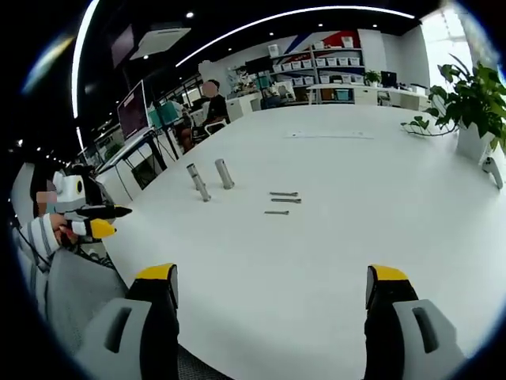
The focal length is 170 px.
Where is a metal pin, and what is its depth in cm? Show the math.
Pixel: (227, 181)
Edges: (219, 159), (230, 189)
Size in the image = √((230 − 219)² + (189 − 159)²) = 32 px
True size ≈ 6.9 cm
Distance from the camera = focal length × true size / size in the image = 170 × 6.9 / 32 = 36.7 cm
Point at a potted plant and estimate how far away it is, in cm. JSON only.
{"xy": [371, 77], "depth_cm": 200.9}
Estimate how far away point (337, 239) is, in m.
0.198
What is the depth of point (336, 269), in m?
0.167
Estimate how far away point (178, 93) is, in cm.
453.5
